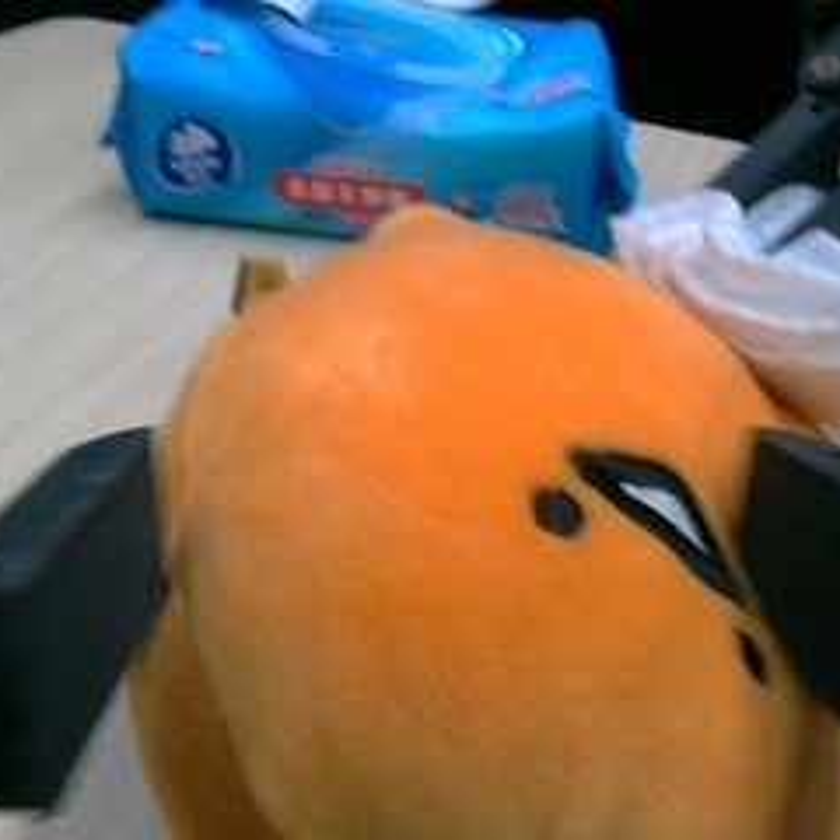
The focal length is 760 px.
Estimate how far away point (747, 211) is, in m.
0.14
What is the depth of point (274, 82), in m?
0.28
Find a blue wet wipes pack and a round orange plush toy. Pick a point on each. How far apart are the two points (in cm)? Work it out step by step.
Blue wet wipes pack: pixel (327, 113), depth ≈ 27.8 cm
Round orange plush toy: pixel (460, 656), depth ≈ 7.4 cm
Offset across the image ≈ 13.8 cm
Depth offset = 27.8 − 7.4 = 20.4 cm
Distance = √(offset across the image² + depth offset²) = √(13.8² + 20.4²) = 24.6 cm
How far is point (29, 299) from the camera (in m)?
0.28
